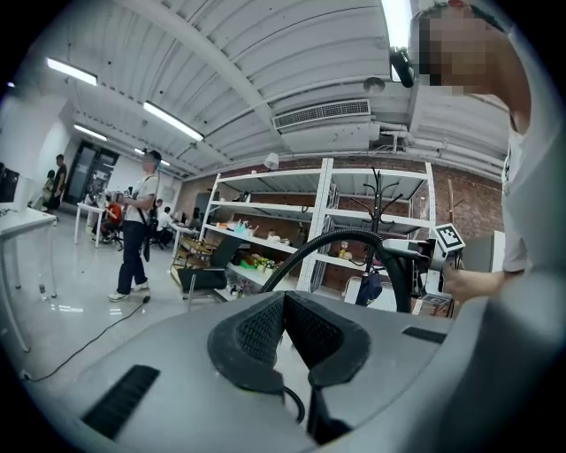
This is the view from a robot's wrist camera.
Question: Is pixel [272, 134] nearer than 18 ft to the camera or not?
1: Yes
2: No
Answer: 1

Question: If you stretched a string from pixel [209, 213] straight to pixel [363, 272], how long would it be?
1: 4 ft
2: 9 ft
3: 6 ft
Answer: 2

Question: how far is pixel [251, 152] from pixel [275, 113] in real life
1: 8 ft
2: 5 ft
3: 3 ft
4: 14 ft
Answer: 2

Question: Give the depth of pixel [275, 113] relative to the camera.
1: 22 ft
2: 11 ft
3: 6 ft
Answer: 3

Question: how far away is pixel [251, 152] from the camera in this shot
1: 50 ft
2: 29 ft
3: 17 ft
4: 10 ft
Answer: 4

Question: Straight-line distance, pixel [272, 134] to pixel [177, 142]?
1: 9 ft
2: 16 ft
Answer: 1

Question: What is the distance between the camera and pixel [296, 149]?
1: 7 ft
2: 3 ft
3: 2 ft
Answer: 1

